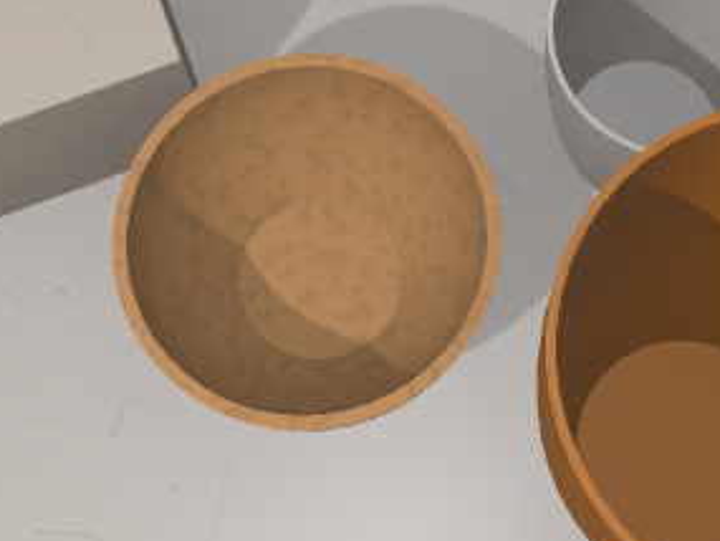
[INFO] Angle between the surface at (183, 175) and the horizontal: 68°
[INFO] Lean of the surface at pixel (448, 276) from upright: 30°
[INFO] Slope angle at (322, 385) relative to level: 56°
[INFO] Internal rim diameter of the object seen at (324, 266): 3 inches
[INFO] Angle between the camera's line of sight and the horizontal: 76°
